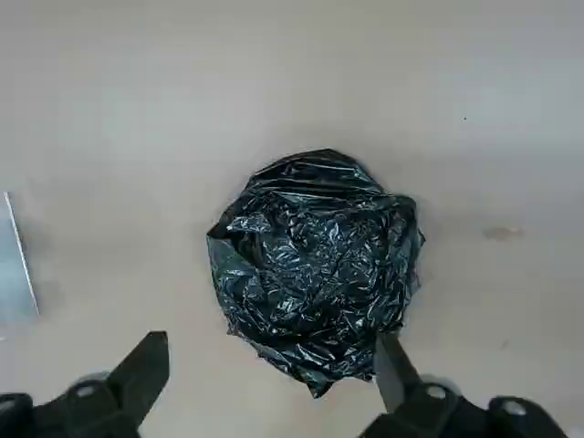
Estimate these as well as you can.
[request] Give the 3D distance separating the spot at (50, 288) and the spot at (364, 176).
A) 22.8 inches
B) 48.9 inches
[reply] A
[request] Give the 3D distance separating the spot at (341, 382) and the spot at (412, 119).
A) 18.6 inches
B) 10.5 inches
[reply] A
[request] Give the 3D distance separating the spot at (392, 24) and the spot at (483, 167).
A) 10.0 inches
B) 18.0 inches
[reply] A
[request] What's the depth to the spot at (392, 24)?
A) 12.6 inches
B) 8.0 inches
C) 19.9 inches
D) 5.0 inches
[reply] C
